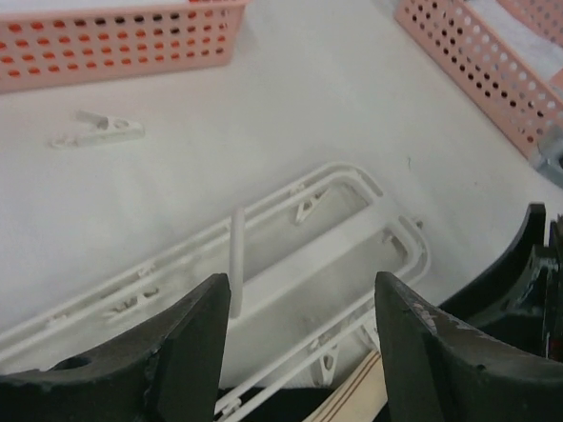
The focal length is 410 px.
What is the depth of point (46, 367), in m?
0.283
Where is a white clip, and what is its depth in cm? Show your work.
Pixel: (114, 129)
Edge pixels: (94, 113), (97, 144)
Size in pixels = √((97 - 94)² + (144 - 113)²) = 31 px
Physical size ≈ 2.8 cm
Distance = focal length · physical size / size in pixels = 410 · 2.8 / 31 = 37.0 cm
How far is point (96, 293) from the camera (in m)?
0.310
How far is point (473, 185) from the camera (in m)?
0.462
